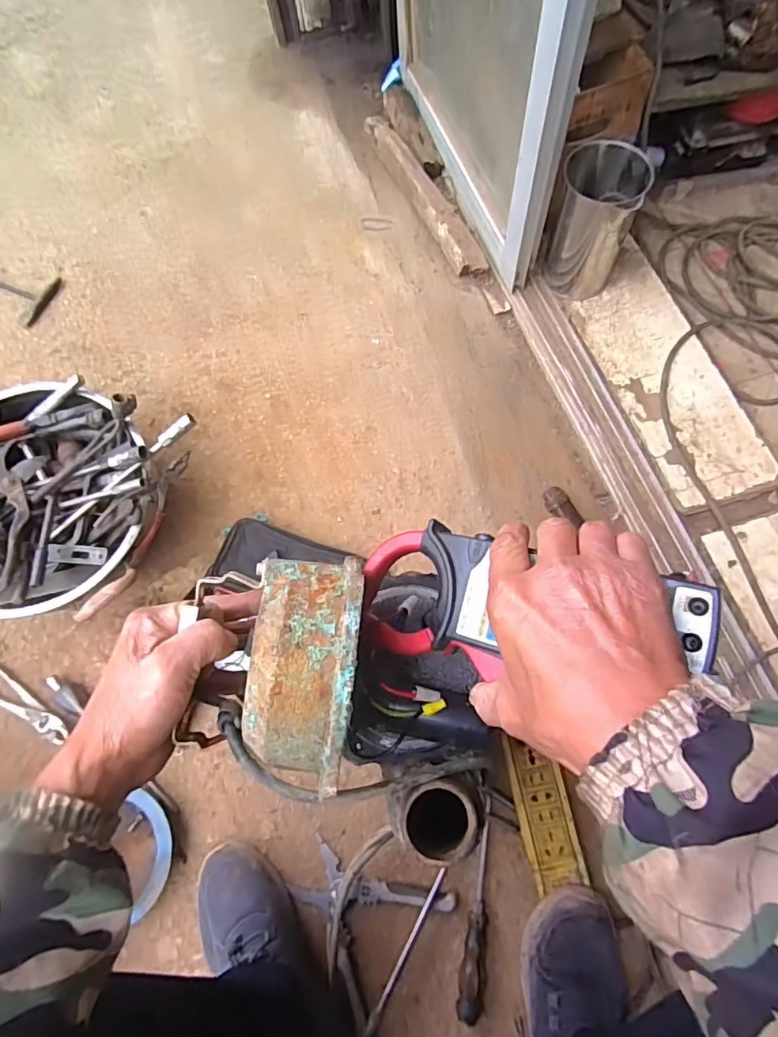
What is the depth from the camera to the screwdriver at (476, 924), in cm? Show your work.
Opposite edges: (486, 821), (473, 1027)
True size across the view ≈ 24.8 cm
Size in the image = √((486 − 473)² + (1027 − 821)²) = 206 px
Focal length ≈ 540 px
Depth = focal length × true size ÷ size in the image = 540 × 24.8 ÷ 206 = 65.0 cm
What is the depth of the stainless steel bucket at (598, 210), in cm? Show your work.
Opposite edges: (625, 141), (553, 292)
True size across the view ≈ 29.5 cm
Size in the image = √((625 − 553)² + (292 − 141)²) = 167 px
Depth = focal length × true size ÷ size in the image = 540 × 29.5 ÷ 167 = 95.4 cm
